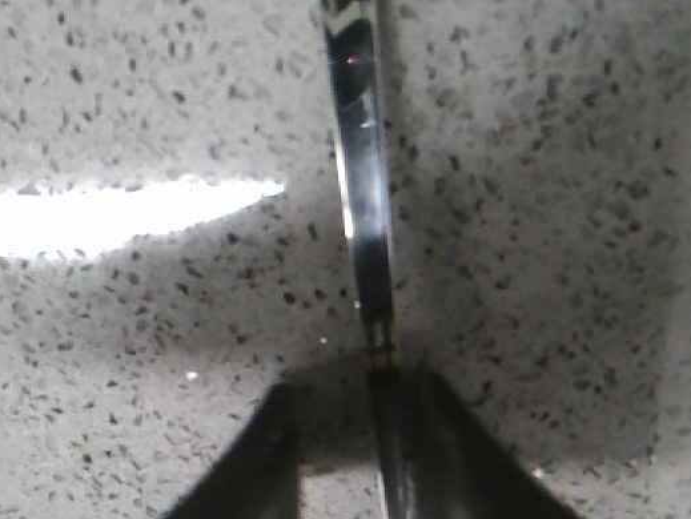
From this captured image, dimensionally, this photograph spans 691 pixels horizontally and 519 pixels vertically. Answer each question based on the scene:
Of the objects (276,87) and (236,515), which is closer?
(236,515)

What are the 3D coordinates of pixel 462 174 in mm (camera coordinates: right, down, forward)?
(19, -14, 109)

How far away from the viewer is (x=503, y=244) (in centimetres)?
11.3

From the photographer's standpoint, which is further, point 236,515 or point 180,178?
point 180,178

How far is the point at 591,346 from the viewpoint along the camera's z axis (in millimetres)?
119

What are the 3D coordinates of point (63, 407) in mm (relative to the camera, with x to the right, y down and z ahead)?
(-54, 28, 127)

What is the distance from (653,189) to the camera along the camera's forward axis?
0.356 feet

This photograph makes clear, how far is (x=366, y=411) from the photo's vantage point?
4.91 inches

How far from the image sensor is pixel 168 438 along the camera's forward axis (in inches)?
5.05

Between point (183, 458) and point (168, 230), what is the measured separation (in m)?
0.047

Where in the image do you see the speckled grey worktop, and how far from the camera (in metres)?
(589, 145), 0.107 metres

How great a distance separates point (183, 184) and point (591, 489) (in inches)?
3.79

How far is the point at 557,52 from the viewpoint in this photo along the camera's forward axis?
10.2 centimetres

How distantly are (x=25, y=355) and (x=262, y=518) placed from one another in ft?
0.209

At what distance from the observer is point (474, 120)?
4.17 inches

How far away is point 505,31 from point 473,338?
0.053 m

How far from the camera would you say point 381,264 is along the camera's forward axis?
113 millimetres
